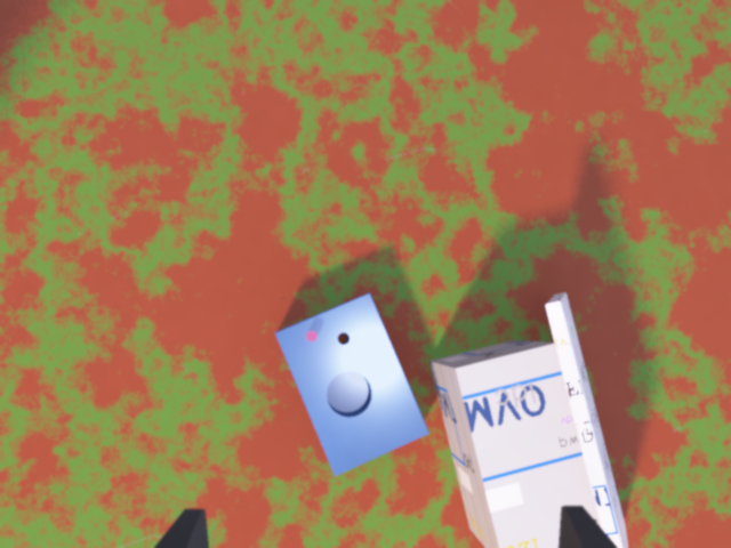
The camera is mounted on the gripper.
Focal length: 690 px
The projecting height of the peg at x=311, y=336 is 0.6 centimetres.
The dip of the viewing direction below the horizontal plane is 83°.
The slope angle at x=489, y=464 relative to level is 0°.
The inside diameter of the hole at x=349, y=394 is 2.3 centimetres.
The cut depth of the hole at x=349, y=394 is 2.0 centimetres.
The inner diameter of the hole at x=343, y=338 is 0.6 centimetres.
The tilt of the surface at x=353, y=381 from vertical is 90°.
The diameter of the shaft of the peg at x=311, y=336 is 0.5 centimetres.
